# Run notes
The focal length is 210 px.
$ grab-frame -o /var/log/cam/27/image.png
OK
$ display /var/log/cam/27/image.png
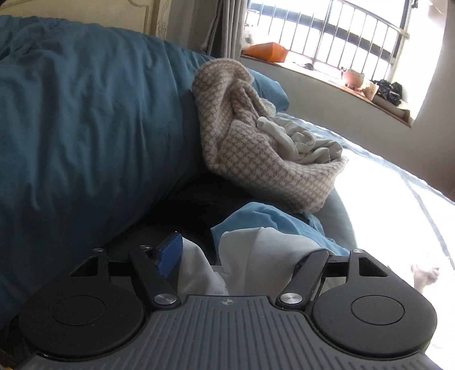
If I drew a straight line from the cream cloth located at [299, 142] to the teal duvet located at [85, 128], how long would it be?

36.7 centimetres.

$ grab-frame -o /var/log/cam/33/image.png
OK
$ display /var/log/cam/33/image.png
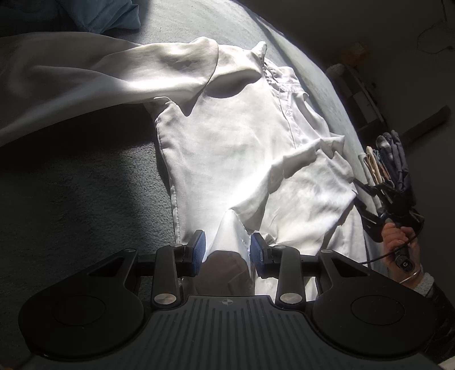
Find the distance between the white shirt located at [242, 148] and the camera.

23.1 centimetres.

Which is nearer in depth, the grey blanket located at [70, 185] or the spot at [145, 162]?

The grey blanket located at [70, 185].

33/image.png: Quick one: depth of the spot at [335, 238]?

30.2 centimetres.

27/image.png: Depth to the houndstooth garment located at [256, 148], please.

33.9 centimetres.

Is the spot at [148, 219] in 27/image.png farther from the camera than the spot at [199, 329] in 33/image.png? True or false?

True.

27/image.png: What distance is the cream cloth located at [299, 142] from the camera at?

40.2 centimetres.

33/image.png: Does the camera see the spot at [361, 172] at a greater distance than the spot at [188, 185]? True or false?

True.

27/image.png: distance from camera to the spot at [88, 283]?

6.0 centimetres.

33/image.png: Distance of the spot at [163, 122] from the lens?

16.1 centimetres.

